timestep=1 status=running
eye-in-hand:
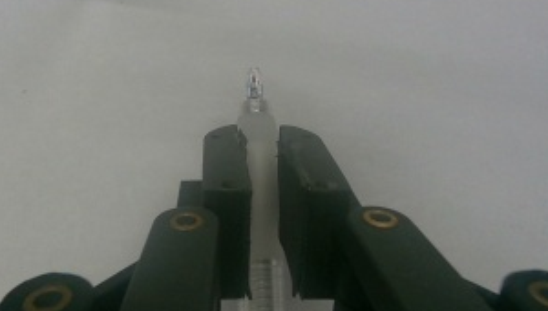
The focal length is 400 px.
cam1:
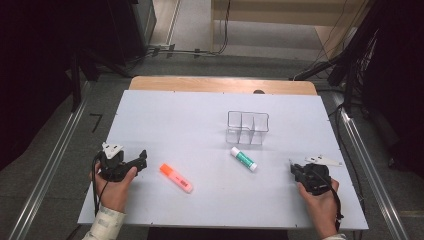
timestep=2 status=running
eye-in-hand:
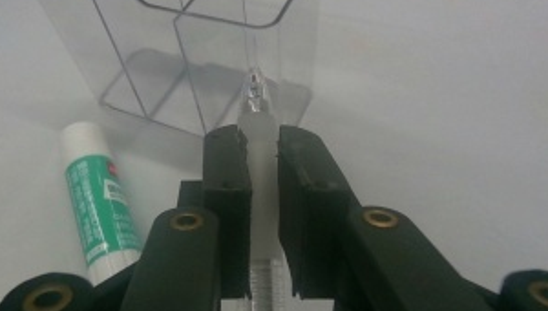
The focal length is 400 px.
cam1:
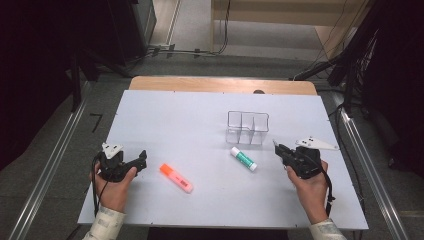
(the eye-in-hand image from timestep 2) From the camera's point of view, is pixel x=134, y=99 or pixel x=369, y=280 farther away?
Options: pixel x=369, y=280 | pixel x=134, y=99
pixel x=134, y=99
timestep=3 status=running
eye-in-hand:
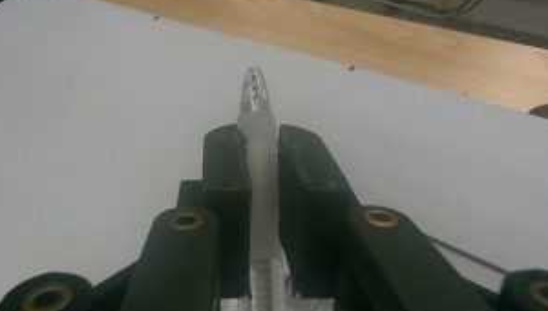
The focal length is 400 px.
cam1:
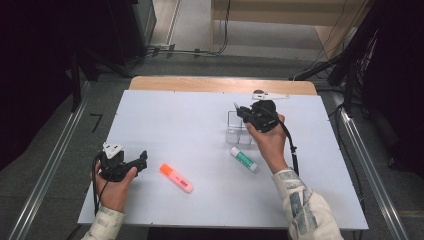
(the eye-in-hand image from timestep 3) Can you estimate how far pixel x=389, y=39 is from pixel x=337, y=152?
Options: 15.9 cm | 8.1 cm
15.9 cm
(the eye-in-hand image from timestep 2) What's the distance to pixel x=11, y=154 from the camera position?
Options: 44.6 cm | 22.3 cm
22.3 cm
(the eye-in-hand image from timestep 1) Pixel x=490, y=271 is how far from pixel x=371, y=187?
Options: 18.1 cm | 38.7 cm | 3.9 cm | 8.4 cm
3.9 cm
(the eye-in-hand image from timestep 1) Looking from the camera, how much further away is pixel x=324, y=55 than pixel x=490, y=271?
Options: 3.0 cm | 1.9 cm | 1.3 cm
3.0 cm
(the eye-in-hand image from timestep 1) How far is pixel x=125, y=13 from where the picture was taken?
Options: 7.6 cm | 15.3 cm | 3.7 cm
15.3 cm
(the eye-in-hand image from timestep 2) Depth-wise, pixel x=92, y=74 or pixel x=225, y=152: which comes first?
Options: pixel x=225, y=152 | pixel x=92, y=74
pixel x=225, y=152
